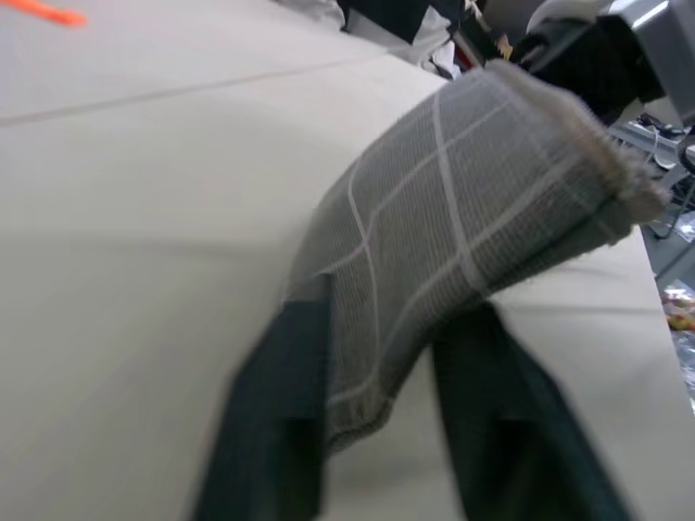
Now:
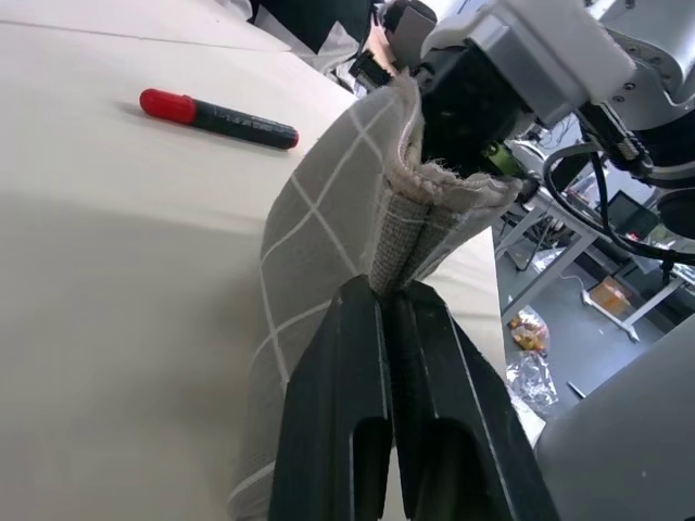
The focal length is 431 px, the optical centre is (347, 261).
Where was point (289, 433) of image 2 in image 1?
on the gripper
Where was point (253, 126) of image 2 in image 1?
hidden
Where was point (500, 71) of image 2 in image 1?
moved
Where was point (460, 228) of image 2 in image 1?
on the gripper
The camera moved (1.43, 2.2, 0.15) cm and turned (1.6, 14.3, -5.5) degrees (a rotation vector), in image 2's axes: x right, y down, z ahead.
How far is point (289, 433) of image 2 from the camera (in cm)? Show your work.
Same point in image 1: it moves with the camera, so can't triangulate
Estimated depth ≈ 6.0 cm
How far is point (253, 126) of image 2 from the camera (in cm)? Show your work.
Same point in image 1: hidden, so can't triangulate
Estimated depth ≈ 32.8 cm
